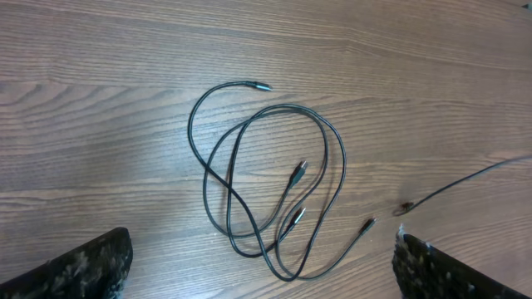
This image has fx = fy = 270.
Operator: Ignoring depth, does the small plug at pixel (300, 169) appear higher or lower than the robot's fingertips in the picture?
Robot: higher
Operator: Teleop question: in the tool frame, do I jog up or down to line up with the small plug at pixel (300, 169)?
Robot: down
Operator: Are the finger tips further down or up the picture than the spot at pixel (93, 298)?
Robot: up
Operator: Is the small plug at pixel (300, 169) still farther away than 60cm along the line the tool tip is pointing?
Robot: no
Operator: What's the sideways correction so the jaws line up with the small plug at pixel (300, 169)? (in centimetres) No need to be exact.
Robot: right: 5cm
